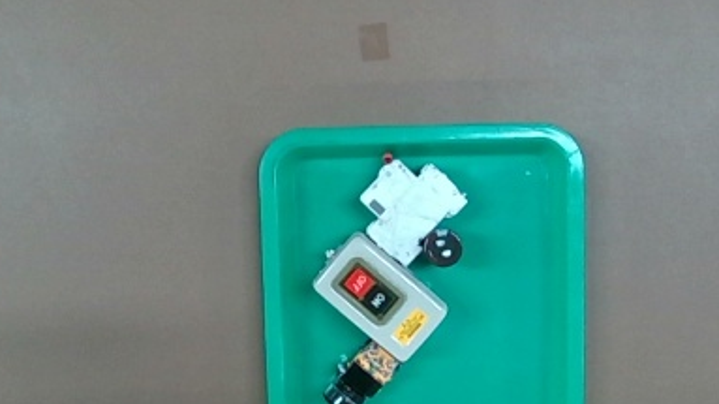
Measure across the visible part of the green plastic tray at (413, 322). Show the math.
Physical size ≈ 26.1 cm
Endpoints: (265, 327), (582, 318)
Size in pixels = √((582 - 265)² + (327 - 318)²) = 317 px
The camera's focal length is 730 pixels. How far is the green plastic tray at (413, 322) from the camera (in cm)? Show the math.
Distance from the camera = focal length × physical size / size in pixels = 730 × 26.1 / 317 = 60.1 cm
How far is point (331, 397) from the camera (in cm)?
60.0
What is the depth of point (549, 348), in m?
0.623
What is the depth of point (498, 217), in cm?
61.6
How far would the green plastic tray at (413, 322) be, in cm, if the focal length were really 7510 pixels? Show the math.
Distance from the camera = focal length × physical size / size in pixels = 7510 × 26.1 / 317 = 618.3 cm
